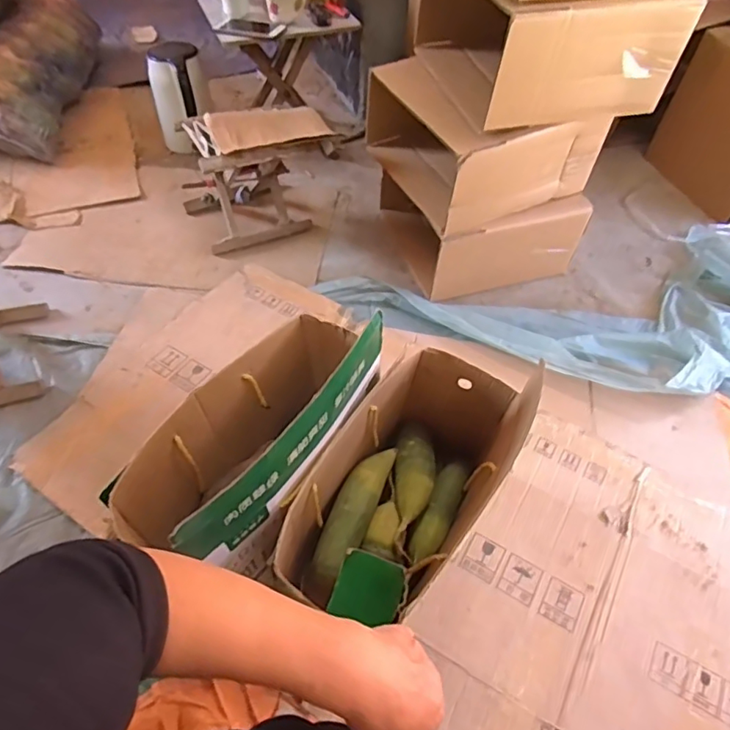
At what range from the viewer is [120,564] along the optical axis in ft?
1.00

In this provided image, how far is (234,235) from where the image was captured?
1.28 m

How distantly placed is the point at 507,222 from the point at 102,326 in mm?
879

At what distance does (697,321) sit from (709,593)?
59.5cm

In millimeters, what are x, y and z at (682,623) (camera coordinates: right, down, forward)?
(472, 384, 799)

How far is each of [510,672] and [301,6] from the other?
143.7 centimetres

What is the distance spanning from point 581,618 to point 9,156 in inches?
68.83

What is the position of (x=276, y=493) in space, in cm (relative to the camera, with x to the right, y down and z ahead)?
(-10.0, 14.5, 60.6)

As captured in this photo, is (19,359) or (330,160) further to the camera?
(330,160)

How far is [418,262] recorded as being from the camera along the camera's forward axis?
1.29m

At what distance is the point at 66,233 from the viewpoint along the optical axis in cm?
131.6

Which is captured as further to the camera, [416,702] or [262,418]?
[262,418]

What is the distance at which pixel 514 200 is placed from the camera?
1075mm

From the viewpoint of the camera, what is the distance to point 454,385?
78.5 cm

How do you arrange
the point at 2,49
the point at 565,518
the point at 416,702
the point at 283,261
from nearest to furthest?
the point at 416,702
the point at 565,518
the point at 283,261
the point at 2,49

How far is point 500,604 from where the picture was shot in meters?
0.81

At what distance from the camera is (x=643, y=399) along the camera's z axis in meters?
1.06

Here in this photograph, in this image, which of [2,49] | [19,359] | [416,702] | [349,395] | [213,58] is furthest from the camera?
[213,58]

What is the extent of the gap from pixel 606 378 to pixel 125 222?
3.829ft

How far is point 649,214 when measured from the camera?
1.47 metres

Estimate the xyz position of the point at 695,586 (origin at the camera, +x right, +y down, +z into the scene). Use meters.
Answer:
(0.513, 0.344, 0.835)

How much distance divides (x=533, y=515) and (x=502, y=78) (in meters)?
0.70

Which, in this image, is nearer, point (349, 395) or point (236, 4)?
point (349, 395)
